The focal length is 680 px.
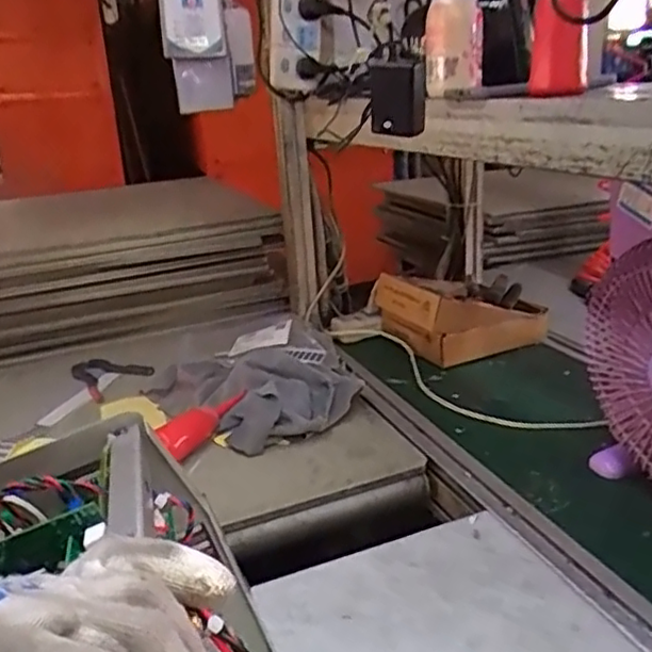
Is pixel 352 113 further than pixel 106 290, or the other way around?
pixel 106 290

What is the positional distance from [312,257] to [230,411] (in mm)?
369

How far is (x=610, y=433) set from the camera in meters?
0.820

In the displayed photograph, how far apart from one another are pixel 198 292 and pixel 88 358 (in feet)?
0.764

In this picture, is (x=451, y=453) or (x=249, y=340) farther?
(x=249, y=340)

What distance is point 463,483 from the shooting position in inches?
29.90

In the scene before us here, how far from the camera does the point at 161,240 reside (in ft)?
3.824

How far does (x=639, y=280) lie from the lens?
0.638 m

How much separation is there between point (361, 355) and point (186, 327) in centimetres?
36.9

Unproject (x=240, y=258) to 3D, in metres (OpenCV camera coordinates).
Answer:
(-0.160, -0.126, 1.265)

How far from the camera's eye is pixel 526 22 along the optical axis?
80.4cm

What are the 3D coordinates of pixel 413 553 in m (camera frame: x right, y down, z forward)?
(0.084, 0.216, 0.644)

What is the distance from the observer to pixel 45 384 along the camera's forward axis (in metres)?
1.159

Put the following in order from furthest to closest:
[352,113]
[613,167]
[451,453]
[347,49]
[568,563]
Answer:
1. [347,49]
2. [352,113]
3. [451,453]
4. [568,563]
5. [613,167]

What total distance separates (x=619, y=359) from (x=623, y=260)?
100 millimetres

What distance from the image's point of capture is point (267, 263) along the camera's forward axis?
4.199 feet

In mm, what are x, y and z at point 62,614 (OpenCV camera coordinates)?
(-80, 87, 205)

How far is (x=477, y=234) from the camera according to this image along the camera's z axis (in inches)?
50.10

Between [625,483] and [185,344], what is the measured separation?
2.568 feet

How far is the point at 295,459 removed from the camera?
2.666 ft

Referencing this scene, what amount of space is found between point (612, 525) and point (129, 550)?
565mm

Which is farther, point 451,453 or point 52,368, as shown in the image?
point 52,368

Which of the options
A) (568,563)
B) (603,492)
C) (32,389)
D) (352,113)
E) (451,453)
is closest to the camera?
(568,563)
